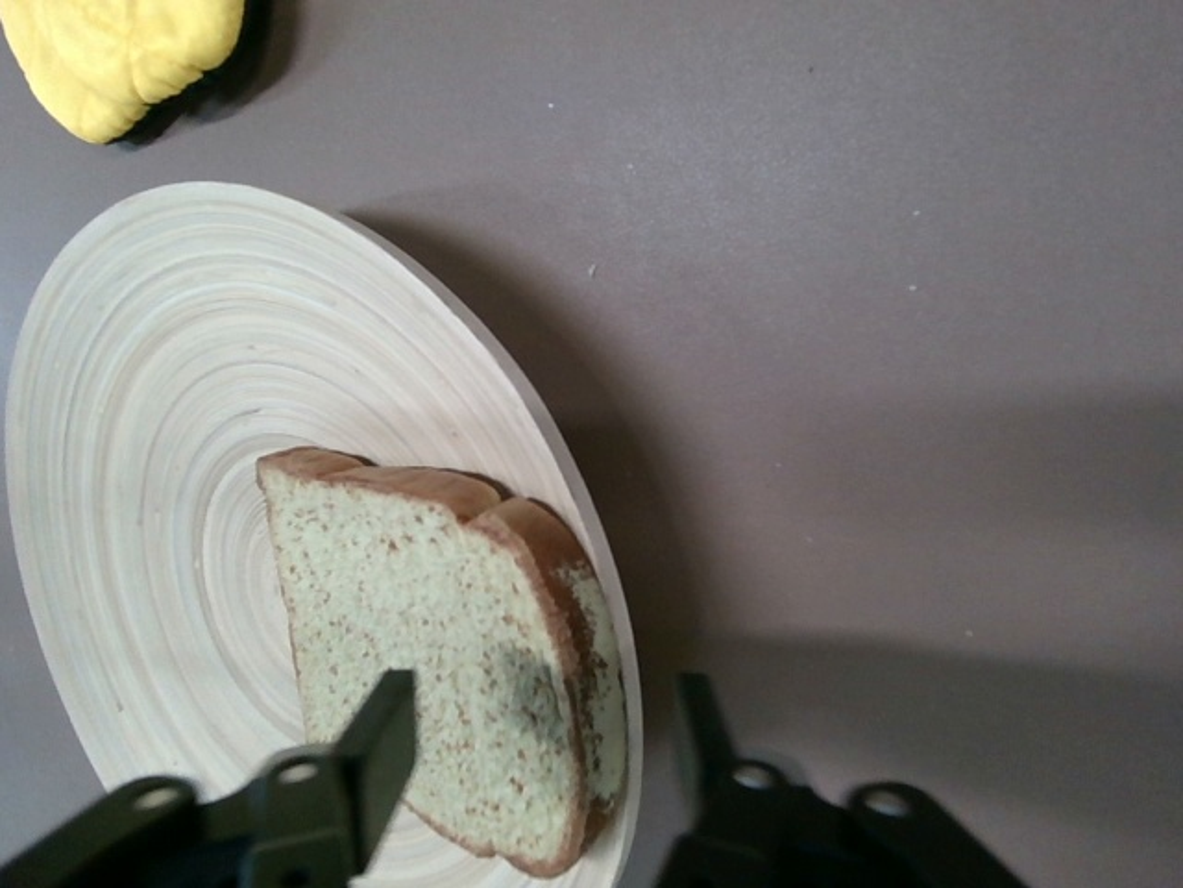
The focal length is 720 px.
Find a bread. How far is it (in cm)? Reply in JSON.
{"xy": [413, 568], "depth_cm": 19.7}
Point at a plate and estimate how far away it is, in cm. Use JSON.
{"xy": [219, 324], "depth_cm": 24.5}
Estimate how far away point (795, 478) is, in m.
0.192
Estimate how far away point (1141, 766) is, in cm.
16.7
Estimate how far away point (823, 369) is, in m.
0.183
